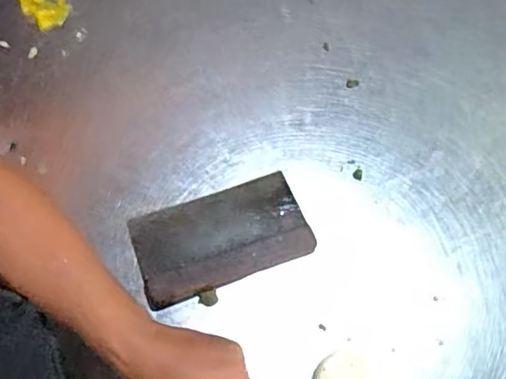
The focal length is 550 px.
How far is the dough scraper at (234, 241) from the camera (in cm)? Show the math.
Edge pixels: (137, 267), (300, 207)
Physical size ≈ 20.1 cm
Size in pixels = sqrt((300 - 137)^2 + (267 - 207)^2) = 174 px
Depth = focal length * physical size / size in pixels = 550 * 20.1 / 174 = 63.5 cm
